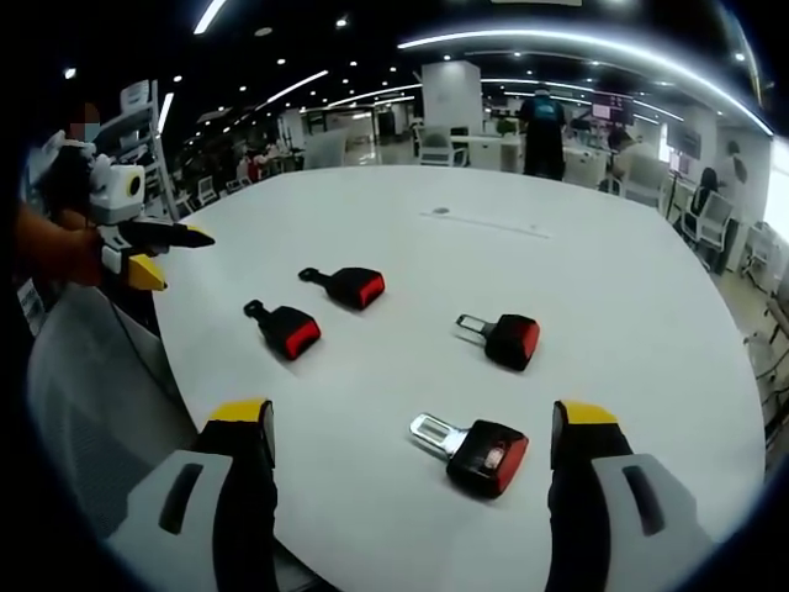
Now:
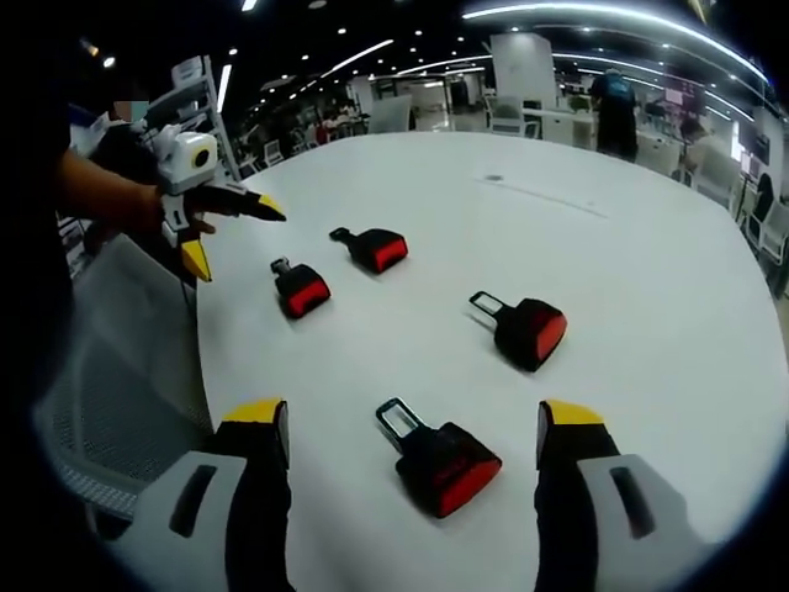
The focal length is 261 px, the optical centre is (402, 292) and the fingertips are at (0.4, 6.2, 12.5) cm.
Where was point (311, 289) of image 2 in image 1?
[303, 329]
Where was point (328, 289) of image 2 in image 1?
[318, 328]
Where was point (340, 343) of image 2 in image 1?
[347, 377]
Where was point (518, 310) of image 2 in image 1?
[499, 325]
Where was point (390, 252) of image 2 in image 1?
[370, 288]
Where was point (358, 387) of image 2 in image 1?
[378, 412]
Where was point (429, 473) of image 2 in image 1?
[473, 465]
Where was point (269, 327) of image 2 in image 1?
[265, 371]
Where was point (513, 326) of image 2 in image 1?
[499, 338]
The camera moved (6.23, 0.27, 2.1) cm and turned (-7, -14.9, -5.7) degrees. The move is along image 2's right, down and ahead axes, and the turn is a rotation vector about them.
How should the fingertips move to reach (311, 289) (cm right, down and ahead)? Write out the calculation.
In image 1: (303, 329)
Lens distortion: small
Without the rotation = (303, 329) rotated by (7, 14.9, 5.7) degrees = (374, 289)
Parallax in x = 374 - 311 = 63 px
Pixels from centre = 374 - 402 = -28 px
Depth = (focal length * move right - pixels from centre * move ahead) / parallax = (261 * 6.23 - (-28) * 2.1) / 63 = (1626.03 - (-58.8)) / 63 = 1684.83 / 63 = 26.7 cm
Right of the camera: about -9.8 cm
Down from the camera: about -0.4 cm
Offset = (right, down, depth) - fingertips = (-9.8, -0.4, 26.7) - (0.4, 6.2, 12.5) = (-10.2, -6.6, 14.2) cm
Would the fingertips close on that exact spot? no
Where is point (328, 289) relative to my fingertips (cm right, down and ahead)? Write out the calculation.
In image 1: (318, 328)
Lens distortion: small
Without the rotation = (318, 328) rotated by (7, 14.9, 5.7) degrees = (388, 290)
Parallax in x = 388 - 328 = 60 px
Pixels from centre = 388 - 402 = -14 px
Depth = (focal length * move right - pixels from centre * move ahead) / parallax = (261 * 6.23 - (-14) * 2.1) / 60 = (1626.03 - (-29.4)) / 60 = 1655.43 / 60 = 27.6 cm
Right of the camera: about -8.0 cm
Down from the camera: about -0.4 cm
Offset = (right, down, depth) - fingertips = (-8.0, -0.4, 27.6) - (0.4, 6.2, 12.5) = (-8.4, -6.6, 15.1) cm
Would the fingertips close on that exact spot? no
